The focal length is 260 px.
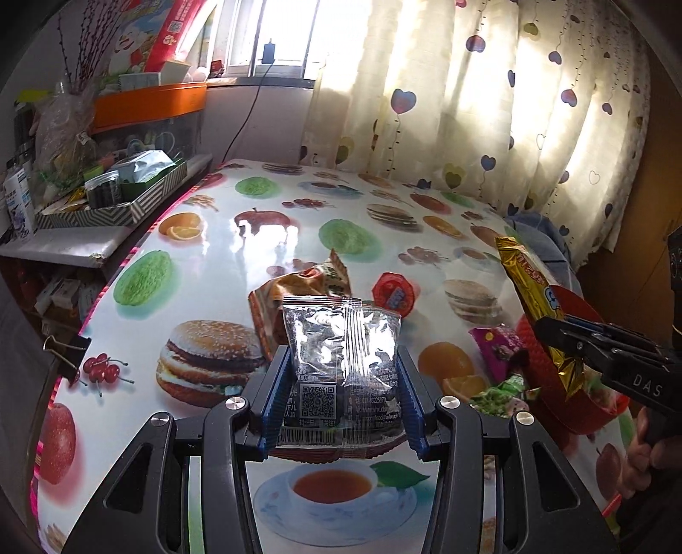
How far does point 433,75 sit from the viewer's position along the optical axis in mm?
434

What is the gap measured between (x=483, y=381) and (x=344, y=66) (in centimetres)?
66.2

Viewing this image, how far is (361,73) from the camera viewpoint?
43.6cm

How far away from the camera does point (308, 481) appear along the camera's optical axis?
139 millimetres

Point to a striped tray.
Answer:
(111, 209)

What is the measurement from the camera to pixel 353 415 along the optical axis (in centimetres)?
9.2

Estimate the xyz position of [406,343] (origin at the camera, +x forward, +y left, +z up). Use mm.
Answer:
(243, -65, -55)

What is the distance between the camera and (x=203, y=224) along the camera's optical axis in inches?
12.90

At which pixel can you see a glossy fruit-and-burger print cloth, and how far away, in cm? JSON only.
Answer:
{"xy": [204, 277], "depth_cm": 25.6}

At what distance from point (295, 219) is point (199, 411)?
293 mm

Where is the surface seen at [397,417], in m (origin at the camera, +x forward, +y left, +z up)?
(0.097, -0.024, -0.054)

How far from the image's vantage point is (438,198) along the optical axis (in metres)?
0.587

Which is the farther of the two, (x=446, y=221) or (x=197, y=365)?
(x=446, y=221)

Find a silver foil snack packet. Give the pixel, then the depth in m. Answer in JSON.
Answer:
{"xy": [343, 353], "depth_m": 0.108}

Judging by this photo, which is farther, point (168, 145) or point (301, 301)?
point (168, 145)

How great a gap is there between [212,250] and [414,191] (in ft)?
1.618

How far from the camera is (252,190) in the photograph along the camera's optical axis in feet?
1.421

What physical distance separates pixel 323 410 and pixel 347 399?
1.0 centimetres

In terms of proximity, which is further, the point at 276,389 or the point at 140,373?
the point at 140,373

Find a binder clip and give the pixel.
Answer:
[73,353]

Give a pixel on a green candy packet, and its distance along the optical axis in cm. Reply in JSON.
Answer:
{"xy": [498, 393], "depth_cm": 18.9}

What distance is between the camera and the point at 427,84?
450 mm

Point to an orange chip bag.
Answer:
(298, 290)
